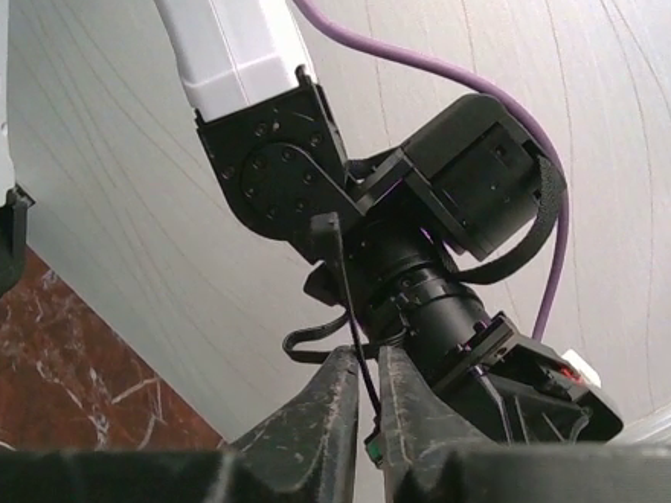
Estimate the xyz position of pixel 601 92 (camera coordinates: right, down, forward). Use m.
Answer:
(0.286, -0.172, 0.634)

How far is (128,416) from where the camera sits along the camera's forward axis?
591 mm

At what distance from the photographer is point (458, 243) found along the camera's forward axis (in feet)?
0.96

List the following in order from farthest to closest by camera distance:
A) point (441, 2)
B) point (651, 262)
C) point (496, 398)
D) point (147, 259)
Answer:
point (651, 262) → point (147, 259) → point (441, 2) → point (496, 398)

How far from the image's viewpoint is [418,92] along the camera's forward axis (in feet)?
2.05

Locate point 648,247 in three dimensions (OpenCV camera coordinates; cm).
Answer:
(38.9, -0.5, 71.8)

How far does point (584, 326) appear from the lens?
763mm

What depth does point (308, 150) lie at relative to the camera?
0.911 feet

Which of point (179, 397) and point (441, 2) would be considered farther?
point (179, 397)

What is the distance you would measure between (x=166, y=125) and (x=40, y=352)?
0.25 metres

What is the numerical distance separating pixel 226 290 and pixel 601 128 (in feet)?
1.51

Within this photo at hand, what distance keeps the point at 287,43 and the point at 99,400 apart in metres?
0.43

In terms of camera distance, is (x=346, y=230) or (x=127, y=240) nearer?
(x=346, y=230)

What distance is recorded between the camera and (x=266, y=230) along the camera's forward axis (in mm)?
284

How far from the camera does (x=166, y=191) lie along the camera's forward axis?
65.0 centimetres

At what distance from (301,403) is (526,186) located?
21.5cm

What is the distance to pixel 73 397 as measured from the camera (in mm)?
541

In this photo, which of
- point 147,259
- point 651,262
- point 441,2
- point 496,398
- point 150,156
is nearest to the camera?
point 496,398

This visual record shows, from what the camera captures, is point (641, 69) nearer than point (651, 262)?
Yes

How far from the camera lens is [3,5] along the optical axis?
30.3 cm

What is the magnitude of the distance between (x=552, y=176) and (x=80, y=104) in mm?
493

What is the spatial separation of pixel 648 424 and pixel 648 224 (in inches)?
12.62

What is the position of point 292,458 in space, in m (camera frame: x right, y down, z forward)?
(-0.006, 0.027, 0.077)
